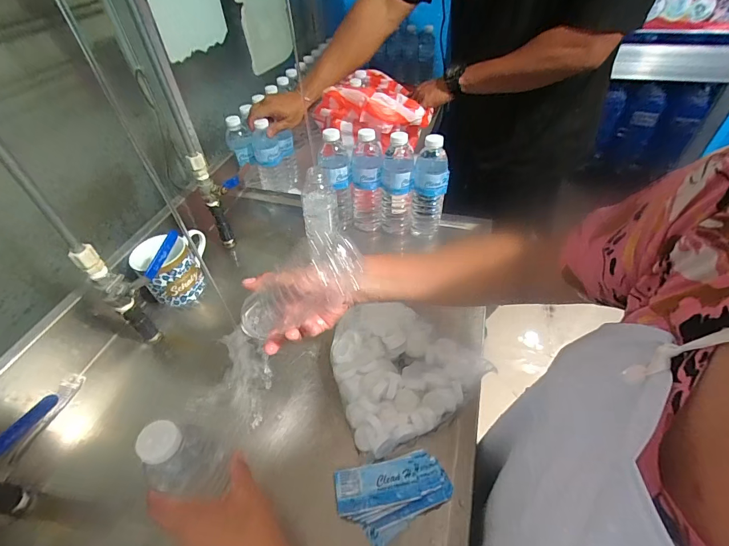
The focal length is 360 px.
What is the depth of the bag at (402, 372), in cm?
53.1
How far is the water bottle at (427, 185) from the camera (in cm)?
68.8
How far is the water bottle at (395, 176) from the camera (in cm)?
69.4
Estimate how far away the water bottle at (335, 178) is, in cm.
71.0
